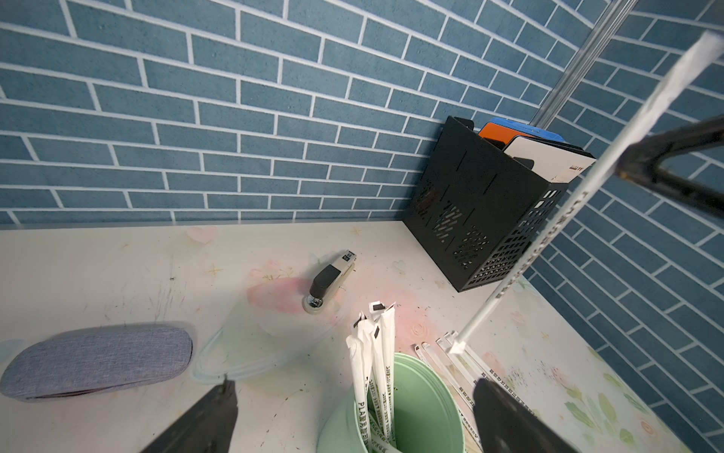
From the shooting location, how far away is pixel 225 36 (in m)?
0.35

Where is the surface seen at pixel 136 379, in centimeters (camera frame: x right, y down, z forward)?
(-25.3, 14.8, 29.5)

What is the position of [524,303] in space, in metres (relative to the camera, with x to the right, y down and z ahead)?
(0.439, 0.146, 0.651)

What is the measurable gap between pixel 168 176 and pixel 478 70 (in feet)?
2.09

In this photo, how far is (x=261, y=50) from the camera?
14.97 inches

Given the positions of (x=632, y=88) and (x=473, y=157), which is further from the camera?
(x=632, y=88)

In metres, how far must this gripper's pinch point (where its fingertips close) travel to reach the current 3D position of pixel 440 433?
0.19

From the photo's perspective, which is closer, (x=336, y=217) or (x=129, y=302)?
(x=129, y=302)

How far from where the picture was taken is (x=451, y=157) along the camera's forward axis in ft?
1.80

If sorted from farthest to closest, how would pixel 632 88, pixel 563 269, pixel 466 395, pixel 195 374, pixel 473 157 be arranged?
pixel 563 269 > pixel 632 88 > pixel 473 157 > pixel 466 395 > pixel 195 374

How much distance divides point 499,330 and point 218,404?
610mm

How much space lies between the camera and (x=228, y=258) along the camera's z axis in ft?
1.52

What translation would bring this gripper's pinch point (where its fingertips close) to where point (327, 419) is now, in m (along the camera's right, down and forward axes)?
(-0.035, 0.168, 0.240)

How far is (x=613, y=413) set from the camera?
491 millimetres

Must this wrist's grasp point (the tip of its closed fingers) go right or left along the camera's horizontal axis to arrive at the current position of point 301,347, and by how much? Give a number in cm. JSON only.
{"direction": "left", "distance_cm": 8.1}

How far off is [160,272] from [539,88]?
2.908 ft

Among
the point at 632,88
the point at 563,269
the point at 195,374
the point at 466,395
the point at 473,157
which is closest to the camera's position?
the point at 195,374

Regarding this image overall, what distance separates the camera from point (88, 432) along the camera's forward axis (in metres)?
0.26

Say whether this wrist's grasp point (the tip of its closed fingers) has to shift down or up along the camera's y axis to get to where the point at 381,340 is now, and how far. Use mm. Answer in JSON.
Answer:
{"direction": "down", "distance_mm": 22}

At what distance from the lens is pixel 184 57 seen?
35.5cm

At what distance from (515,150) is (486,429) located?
49.7cm

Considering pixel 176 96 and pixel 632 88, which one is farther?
pixel 632 88

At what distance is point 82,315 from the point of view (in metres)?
0.33

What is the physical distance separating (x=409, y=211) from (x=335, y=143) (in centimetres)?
27.6

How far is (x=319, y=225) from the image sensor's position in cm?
60.7

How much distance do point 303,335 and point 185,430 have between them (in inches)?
13.78

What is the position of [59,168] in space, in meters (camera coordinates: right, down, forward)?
(-0.449, -0.108, 0.387)
